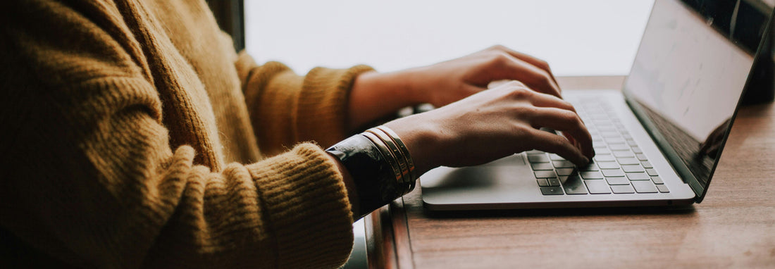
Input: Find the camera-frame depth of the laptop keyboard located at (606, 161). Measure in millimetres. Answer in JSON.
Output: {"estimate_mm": 533}
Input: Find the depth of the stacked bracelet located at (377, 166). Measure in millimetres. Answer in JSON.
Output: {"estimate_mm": 468}
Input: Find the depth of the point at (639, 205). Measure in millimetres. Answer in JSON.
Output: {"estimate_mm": 473}
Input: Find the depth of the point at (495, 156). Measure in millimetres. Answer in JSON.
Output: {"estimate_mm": 510}
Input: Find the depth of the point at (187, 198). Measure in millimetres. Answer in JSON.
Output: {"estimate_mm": 423}
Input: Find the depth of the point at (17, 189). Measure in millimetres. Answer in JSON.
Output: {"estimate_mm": 404}
